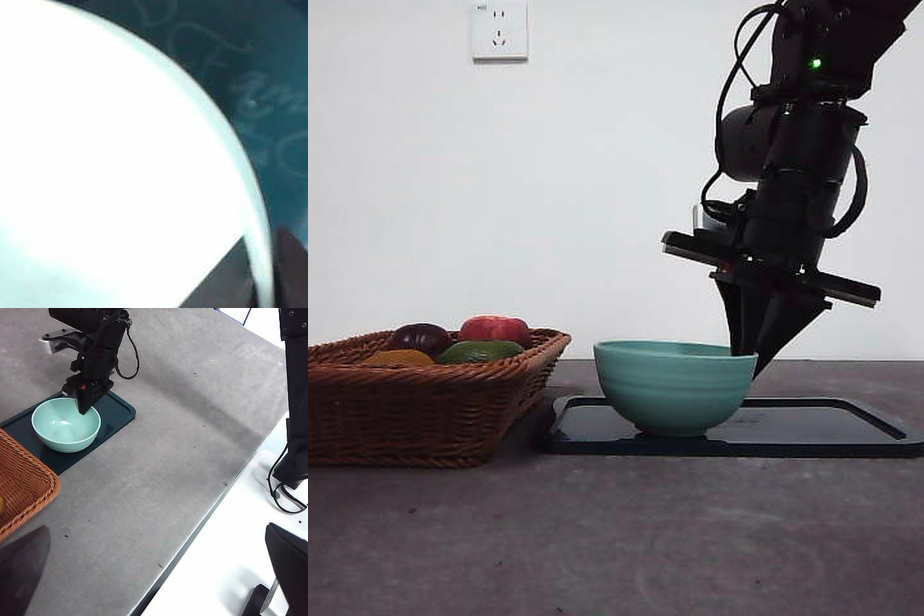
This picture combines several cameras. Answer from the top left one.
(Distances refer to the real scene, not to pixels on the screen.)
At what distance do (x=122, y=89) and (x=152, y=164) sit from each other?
0.020 meters

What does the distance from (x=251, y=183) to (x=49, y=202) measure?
7.1cm

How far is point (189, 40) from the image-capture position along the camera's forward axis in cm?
15.0

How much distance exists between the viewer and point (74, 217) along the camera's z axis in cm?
15.8

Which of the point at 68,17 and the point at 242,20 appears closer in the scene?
the point at 68,17

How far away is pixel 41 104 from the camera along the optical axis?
0.145 meters

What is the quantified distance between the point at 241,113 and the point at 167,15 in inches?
1.27

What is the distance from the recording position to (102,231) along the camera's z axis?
0.156 meters

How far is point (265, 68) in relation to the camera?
0.472 feet

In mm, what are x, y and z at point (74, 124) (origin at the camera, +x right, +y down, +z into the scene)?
(-19, -7, 148)

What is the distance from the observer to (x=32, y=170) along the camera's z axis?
0.157 metres

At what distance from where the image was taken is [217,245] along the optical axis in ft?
0.464

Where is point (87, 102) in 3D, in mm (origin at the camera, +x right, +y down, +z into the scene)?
(-16, -13, 143)

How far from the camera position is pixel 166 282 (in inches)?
5.87

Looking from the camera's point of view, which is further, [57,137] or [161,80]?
[57,137]

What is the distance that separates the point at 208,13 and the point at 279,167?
45 mm

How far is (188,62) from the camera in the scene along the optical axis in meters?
0.152

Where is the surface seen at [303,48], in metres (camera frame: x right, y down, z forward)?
(0.037, -0.026, 0.138)

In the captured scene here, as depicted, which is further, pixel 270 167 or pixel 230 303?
pixel 270 167

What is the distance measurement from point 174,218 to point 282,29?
5.5 centimetres
